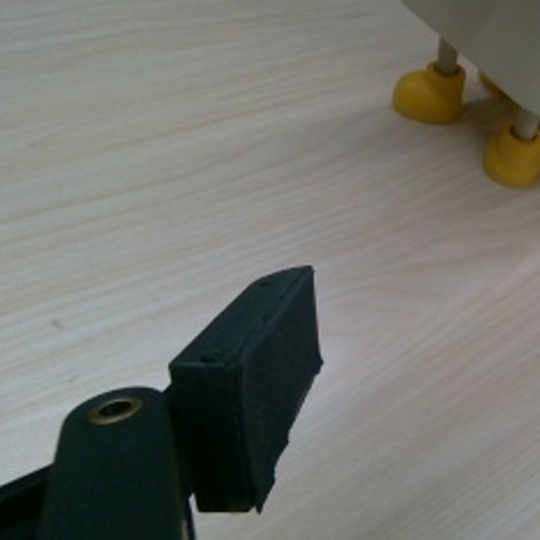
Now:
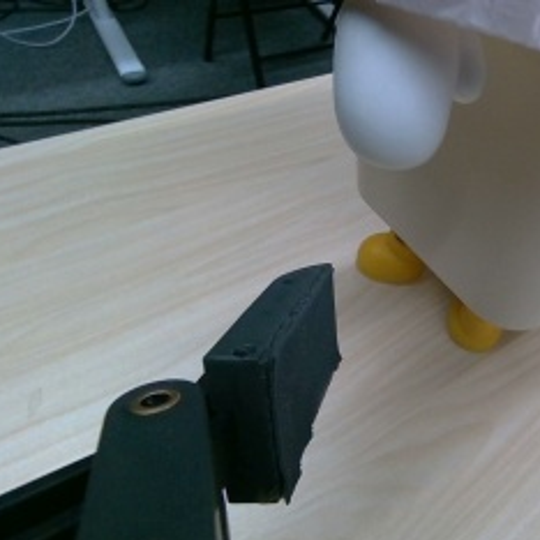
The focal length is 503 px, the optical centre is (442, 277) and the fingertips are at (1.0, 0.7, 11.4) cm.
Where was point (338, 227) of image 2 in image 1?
[373, 72]
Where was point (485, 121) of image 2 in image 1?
out of view
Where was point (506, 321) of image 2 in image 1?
out of view
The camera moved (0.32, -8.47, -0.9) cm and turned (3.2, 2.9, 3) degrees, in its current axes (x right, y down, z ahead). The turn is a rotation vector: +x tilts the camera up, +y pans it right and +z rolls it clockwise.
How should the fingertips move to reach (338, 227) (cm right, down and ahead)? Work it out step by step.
Same point in image 1: (373, 72)
Lens distortion: small
Without the rotation = (373, 72) rotated by (-3.2, -2.9, -3) degrees = (339, 107)
Parallax in y = 107 - 227 = -120 px
Pixels from centre = 107 - 277 = -170 px
Depth = (focal length * move down - pixels from centre * move ahead) / parallax = (503 * (-8.47) - (-170) * (-0.9)) / (-120) = (-4260.41 - 153) / (-120) = -4413.41 / (-120) = 36.8 cm
Right of the camera = (x - centre x) * depth / focal length = (338 - 442) * 36.8 / 503 = -7.6 cm
Down from the camera = (y - centre y) * depth / focal length = (227 - 277) * 36.8 / 503 = -3.7 cm
From the fingertips = (right, down, depth) - fingertips = (-7.6, -3.7, 36.8) - (1.0, 0.7, 11.4) = (-8.6, -4.4, 25.4) cm
Would the fingertips close on that exact spot? no
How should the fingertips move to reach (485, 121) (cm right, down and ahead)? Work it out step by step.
Same point in image 1: out of view, so can't triangulate
Estimated depth: about 17.6 cm
Right of the camera = (x - centre x) * depth / focal length = (485 - 442) * 17.6 / 503 = 1.5 cm
Down from the camera = (y - centre y) * depth / focal length = (121 - 277) * 17.6 / 503 = -5.5 cm
From the fingertips = (right, down, depth) - fingertips = (1.5, -5.5, 17.6) - (1.0, 0.7, 11.4) = (0.5, -6.2, 6.2) cm
Would the fingertips close on that exact spot? no
